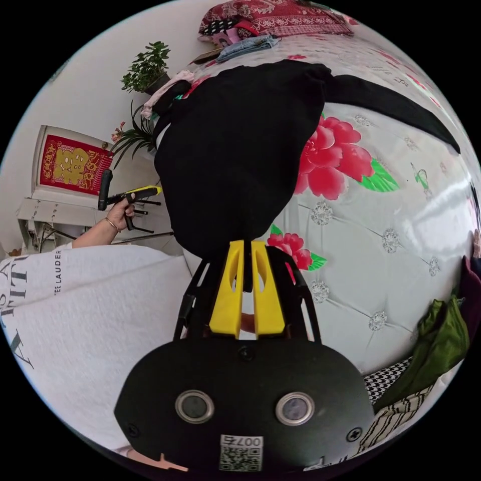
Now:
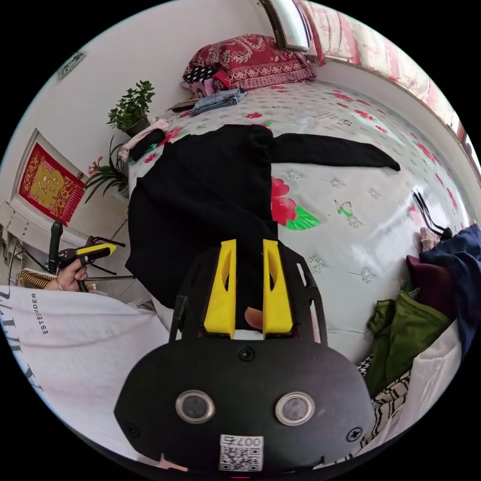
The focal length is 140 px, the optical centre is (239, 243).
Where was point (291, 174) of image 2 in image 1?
[359, 120]
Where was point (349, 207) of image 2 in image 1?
[425, 177]
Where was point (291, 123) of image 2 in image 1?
[345, 67]
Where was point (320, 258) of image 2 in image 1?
[397, 234]
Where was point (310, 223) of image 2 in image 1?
[389, 185]
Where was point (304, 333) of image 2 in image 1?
on the gripper
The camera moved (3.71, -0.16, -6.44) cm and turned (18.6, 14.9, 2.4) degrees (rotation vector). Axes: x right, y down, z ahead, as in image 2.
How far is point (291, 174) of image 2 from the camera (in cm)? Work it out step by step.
In image 1: (359, 120)
Lens distortion: too large to triangulate
Depth by eye: about 33.5 cm
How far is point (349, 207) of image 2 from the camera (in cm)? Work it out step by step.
In image 1: (425, 177)
Lens distortion: too large to triangulate
Depth by eye: about 26.9 cm
